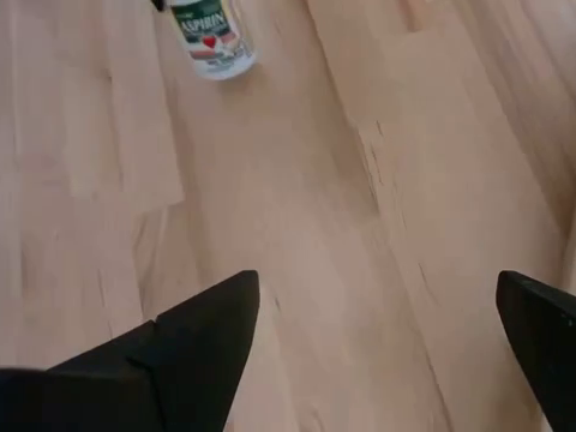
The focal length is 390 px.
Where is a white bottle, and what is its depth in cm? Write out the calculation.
Location: (214, 36)
Edge pixels: (184, 45), (242, 23)
Size in the image = sqrt((242 - 184)^2 + (45 - 23)^2) = 62 px
True size ≈ 4.4 cm
Distance from the camera = focal length * true size / size in the image = 390 * 4.4 / 62 = 27.7 cm
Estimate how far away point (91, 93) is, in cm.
33.7
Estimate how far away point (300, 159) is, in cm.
29.6
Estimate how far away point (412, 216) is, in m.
0.273
